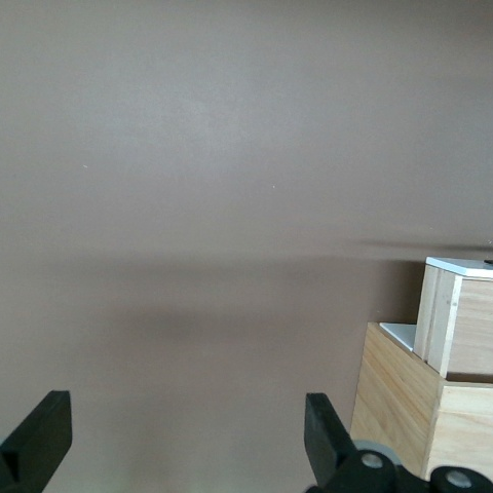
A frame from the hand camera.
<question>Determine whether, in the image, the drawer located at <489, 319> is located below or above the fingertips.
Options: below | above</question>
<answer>above</answer>
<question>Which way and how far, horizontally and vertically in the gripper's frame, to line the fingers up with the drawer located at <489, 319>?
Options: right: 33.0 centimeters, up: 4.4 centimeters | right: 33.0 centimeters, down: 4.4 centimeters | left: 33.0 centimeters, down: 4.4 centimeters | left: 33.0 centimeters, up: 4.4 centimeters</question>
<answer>right: 33.0 centimeters, down: 4.4 centimeters</answer>
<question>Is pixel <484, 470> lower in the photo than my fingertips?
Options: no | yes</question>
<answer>yes</answer>
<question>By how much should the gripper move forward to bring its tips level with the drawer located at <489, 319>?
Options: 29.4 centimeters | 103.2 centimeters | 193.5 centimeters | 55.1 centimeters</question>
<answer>29.4 centimeters</answer>
